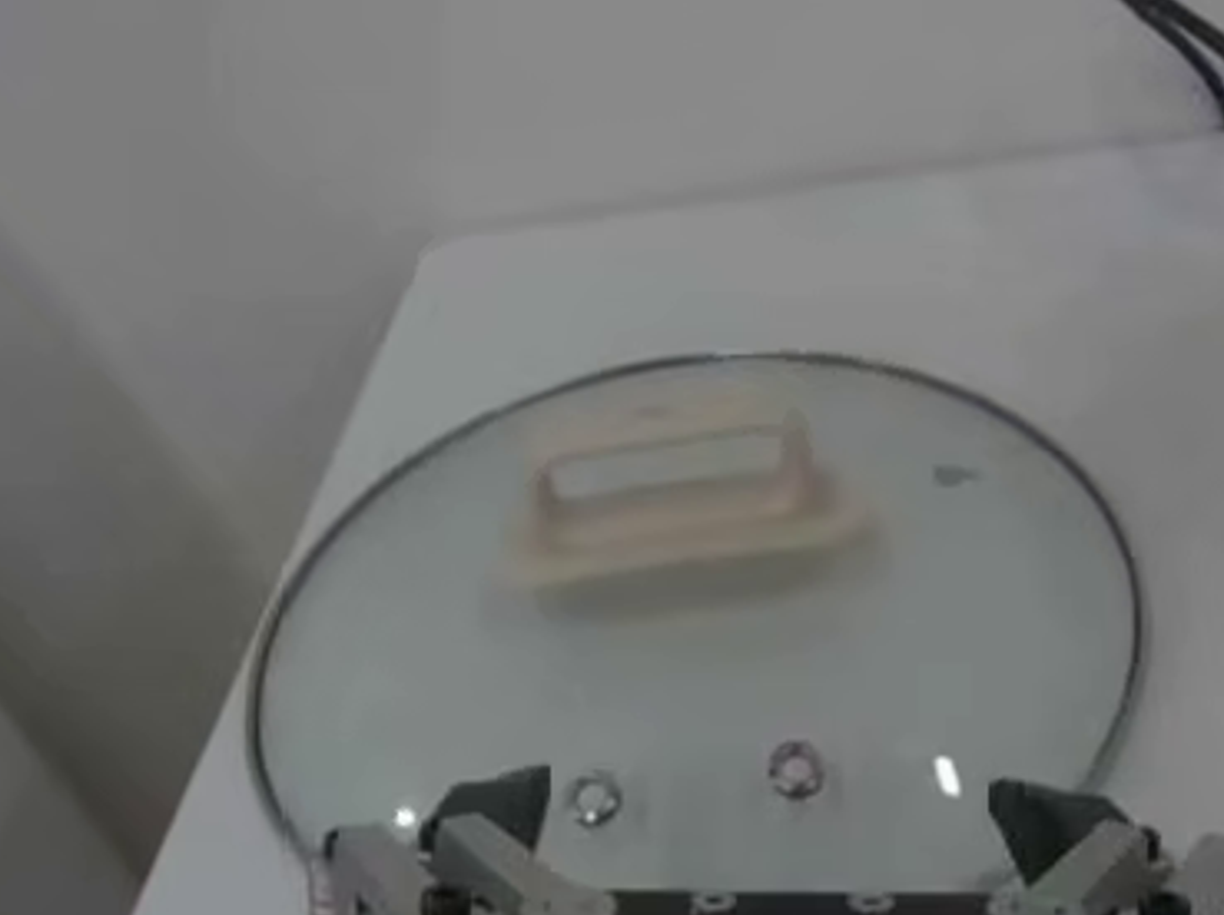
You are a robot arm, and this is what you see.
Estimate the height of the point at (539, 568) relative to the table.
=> It's 3.5 cm up.
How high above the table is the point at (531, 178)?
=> Its height is 2.6 cm.
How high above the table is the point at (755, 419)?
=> It's 6.4 cm up.
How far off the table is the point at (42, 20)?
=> It's 13.8 cm up.
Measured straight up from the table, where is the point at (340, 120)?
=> Its height is 7.0 cm.
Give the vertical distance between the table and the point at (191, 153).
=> It's 6.5 cm up.
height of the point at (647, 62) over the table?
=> It's 7.6 cm up.
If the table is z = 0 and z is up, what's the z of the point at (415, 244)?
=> It's 0.0 cm up.
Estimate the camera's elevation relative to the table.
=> The camera is at 24.4 cm.
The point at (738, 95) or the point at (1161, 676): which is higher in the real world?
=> It's the point at (738, 95).
